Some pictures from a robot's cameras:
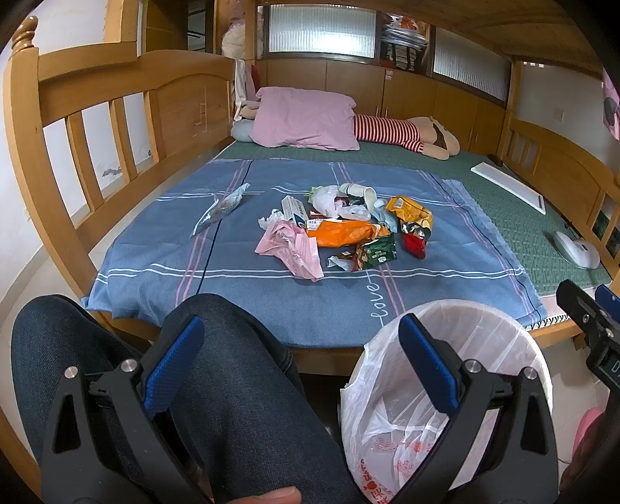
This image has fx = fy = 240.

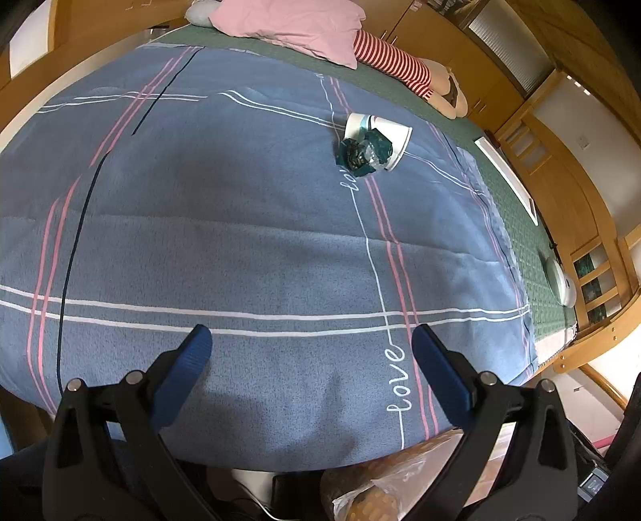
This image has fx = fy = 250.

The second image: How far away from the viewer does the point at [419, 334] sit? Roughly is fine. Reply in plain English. The point at [419, 334] sits 101 millimeters from the camera.
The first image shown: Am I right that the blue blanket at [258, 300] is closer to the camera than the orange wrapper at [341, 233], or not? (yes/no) yes
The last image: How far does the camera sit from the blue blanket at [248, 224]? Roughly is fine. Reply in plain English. The blue blanket at [248, 224] has a depth from the camera of 214 millimeters.
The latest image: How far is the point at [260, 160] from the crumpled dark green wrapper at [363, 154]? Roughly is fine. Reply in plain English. Straight-line distance, the point at [260, 160] to the crumpled dark green wrapper at [363, 154]: 124 millimeters.
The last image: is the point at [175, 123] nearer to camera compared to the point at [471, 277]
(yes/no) yes
